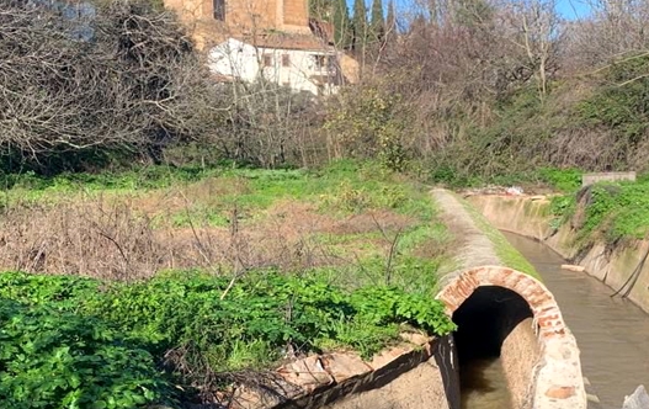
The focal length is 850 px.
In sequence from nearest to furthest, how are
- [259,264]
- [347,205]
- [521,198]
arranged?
[259,264]
[347,205]
[521,198]

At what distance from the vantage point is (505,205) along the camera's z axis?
28629 millimetres

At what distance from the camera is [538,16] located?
39.4m

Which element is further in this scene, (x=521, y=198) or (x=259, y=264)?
(x=521, y=198)

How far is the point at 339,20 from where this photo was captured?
5949 centimetres

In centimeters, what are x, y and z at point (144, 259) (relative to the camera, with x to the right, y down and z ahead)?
(-226, 69, 1061)

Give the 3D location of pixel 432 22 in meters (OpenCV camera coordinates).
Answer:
(5.28, -8.81, 42.77)

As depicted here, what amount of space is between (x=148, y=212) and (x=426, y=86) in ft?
74.7

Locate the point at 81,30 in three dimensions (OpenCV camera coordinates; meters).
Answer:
(-7.37, -5.25, 26.17)

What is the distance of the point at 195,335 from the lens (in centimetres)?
692

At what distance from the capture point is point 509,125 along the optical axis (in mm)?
33302

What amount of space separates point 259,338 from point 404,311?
1816 millimetres

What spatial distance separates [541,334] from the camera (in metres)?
9.22

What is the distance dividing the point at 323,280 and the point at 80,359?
4.35 m

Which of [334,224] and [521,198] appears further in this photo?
[521,198]

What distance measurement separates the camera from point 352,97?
1227 inches

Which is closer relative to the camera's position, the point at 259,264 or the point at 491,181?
the point at 259,264

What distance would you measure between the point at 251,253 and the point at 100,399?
6.26 m

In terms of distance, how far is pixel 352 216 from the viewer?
1711 cm

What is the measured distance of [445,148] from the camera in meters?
32.5

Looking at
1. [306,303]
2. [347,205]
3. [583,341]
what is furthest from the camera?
[347,205]

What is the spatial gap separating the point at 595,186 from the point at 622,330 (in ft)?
30.3

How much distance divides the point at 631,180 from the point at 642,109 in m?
6.24
